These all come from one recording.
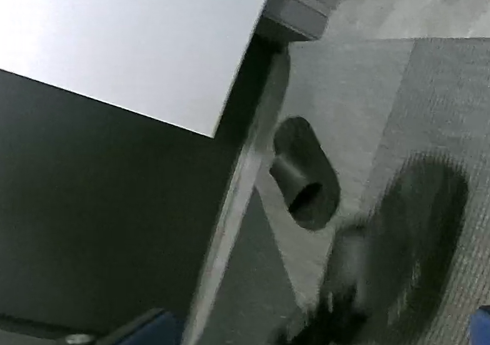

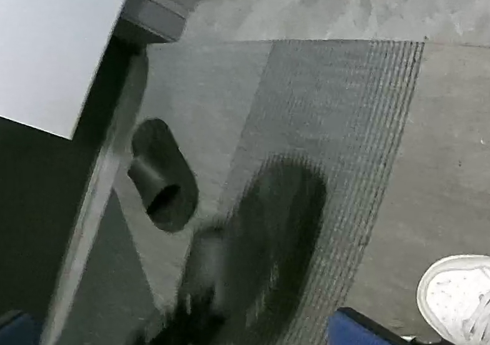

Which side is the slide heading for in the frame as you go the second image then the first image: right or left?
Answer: right
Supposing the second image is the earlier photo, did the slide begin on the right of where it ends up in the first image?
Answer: no
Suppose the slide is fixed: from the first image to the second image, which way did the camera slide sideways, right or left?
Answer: right
